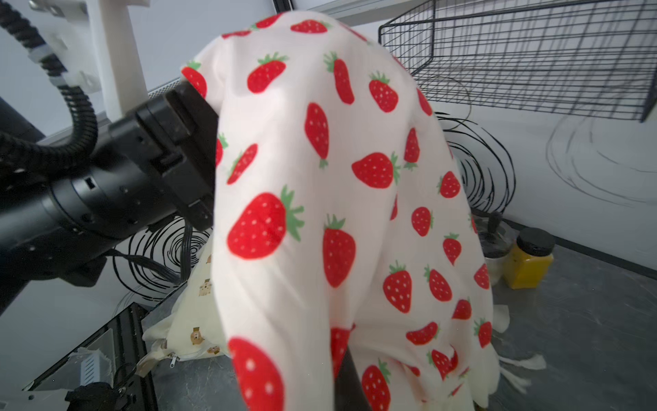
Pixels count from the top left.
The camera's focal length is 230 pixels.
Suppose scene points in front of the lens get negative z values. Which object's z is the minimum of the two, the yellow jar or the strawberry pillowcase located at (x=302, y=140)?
the yellow jar
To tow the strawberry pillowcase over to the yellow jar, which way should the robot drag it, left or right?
right
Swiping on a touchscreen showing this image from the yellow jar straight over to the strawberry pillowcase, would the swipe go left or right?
left
